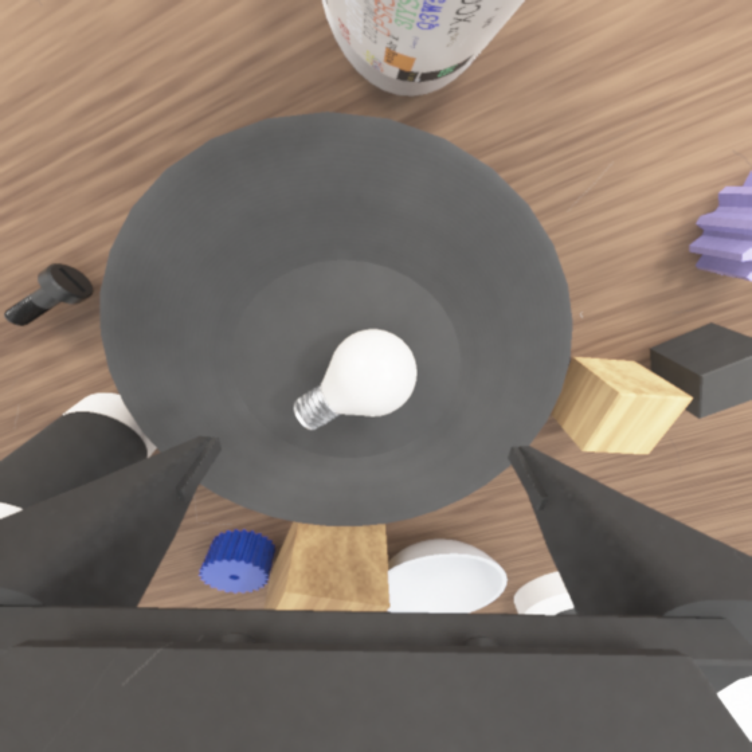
Prompt: gripper-frame offset to the block seen at 707,367 in cm?
Response: I'd say 15.1 cm right, 0.6 cm up and 4.5 cm forward.

Prompt: Determine if the end effector, advanced 12 cm along its pointing direction, would still be short of the plate seen at 317,270.
Response: No.

Prompt: The gear seen at 238,561: lateral and vertical shift needed to align the TCP in cm?
Response: Just 9.2 cm left and 14.6 cm down.

Prompt: The bolt seen at 51,293, relative to the gripper: left side or right side?
Response: Left!

Prompt: Describe the move, relative to the hand, that would put the fingertips at the bottle seen at 71,453. (Unit: cm)
Response: It's 12.6 cm left, 2.3 cm down and 2.2 cm forward.

Prompt: the move, not forward, that aims the claw at the plate seen at 317,270 in cm?
Response: About 2.1 cm left and 4.5 cm up.

Prompt: what in-plane offset gets the end effector aligned with the block seen at 331,570 in the wrist cam view
(Unit: cm)
Response: Slide 2.4 cm left and 12.1 cm down.

